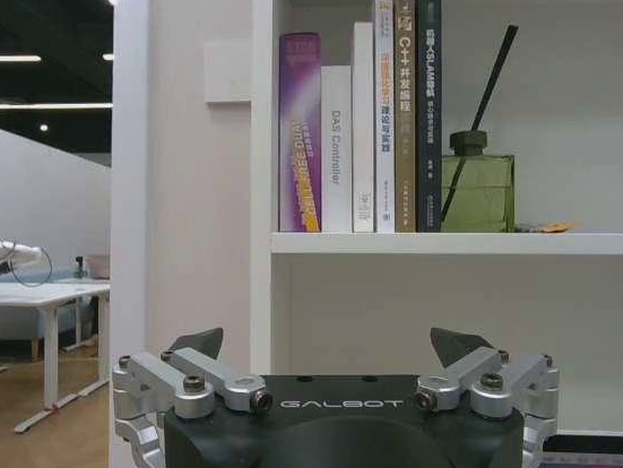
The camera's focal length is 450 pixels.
In the real scene, the spot at (x=100, y=188) and the spot at (x=78, y=46) are separated by 1.74 m, point to point.
The segment joining the spot at (x=588, y=413) and the spot at (x=122, y=340) has a length of 0.66 m.
The spot at (x=75, y=27) lies at a distance from the spot at (x=65, y=118) of about 1.36 m.
